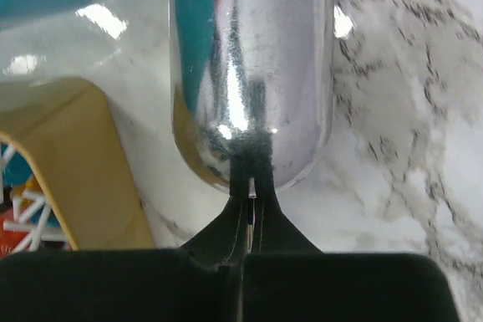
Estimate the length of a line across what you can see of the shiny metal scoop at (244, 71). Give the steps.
Real span ≈ 5.5 cm
Edge pixels: (173, 71), (332, 71)
Span in the image = 332 - 173 = 159 px
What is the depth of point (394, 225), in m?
0.172
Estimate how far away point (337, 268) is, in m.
0.033
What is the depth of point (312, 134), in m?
0.107
